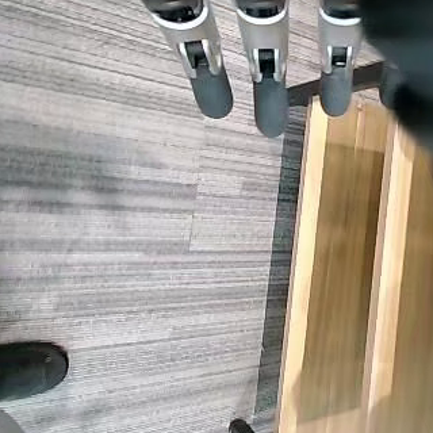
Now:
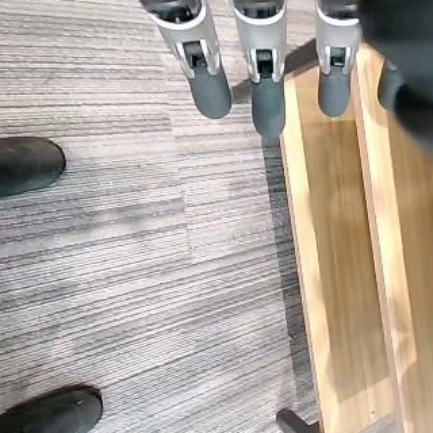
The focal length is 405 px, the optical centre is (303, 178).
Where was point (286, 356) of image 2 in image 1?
[254, 366]
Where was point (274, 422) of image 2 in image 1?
[226, 430]
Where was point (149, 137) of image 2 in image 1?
[181, 120]
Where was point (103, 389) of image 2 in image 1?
[72, 352]
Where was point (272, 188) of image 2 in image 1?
[282, 197]
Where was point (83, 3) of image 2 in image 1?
out of view
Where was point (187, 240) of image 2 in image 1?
[190, 226]
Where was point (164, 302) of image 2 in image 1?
[153, 281]
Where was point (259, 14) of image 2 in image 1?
on the gripper
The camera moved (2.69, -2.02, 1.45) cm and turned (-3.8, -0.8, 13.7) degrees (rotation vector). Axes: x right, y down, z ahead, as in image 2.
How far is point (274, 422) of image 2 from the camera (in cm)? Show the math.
In image 1: (226, 430)
Lens distortion: small
Without the rotation = (226, 430) rotated by (3.8, 0.8, -13.7) degrees = (291, 404)
Disparity in y = 404 - 422 = -18 px
Pixels from centre = 404 - 178 = 226 px
Depth = (focal length * move down - pixels from centre * move ahead) / disparity = (405 * (-2.02) - 226 * 1.45) / (-18) = (-818.1 - 327.7) / (-18) = -1145.8 / (-18) = 63.7 cm
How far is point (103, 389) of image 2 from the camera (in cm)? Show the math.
In image 1: (72, 352)
Lens distortion: small
Without the rotation = (72, 352) rotated by (3.8, 0.8, -13.7) degrees = (129, 367)
Disparity in x = 129 - 103 = 26 px
Pixels from centre = 129 - 303 = -174 px
Depth = (focal length * move right - pixels from centre * move ahead) / disparity = (405 * 2.69 - (-174) * 1.45) / 26 = (1089.45 - (-252.3)) / 26 = 1341.75 / 26 = 51.6 cm
